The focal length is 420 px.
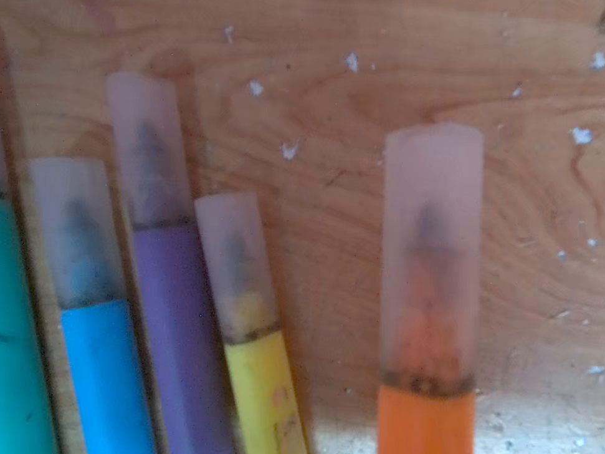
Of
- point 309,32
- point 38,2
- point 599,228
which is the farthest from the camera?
point 38,2

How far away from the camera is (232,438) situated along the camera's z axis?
12.4 cm

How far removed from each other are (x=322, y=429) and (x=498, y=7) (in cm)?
12.0

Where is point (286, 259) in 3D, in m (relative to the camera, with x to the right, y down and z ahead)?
(-0.003, 0.009, 0.123)

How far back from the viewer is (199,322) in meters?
0.120

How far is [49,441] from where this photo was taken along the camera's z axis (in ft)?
0.452

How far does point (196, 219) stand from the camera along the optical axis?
0.403ft

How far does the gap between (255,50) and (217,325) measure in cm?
7.1

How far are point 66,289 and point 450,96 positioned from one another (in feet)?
0.362

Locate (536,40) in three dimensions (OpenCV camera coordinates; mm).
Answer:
(61, -46, 102)

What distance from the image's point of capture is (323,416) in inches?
4.81

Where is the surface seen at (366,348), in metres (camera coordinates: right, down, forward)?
(0.019, 0.033, 0.118)

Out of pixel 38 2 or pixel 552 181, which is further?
pixel 38 2

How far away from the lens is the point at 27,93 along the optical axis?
0.141 meters

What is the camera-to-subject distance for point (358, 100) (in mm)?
116

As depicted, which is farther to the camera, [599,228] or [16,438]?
[16,438]

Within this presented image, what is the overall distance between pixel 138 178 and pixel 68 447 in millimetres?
82

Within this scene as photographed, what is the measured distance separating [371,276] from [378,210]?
17 millimetres

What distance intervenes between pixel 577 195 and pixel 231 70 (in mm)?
99

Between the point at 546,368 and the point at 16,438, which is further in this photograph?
the point at 16,438

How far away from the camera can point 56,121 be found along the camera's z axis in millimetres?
139

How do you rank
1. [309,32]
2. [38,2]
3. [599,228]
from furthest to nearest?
[38,2], [309,32], [599,228]

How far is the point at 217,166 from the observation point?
0.417 ft
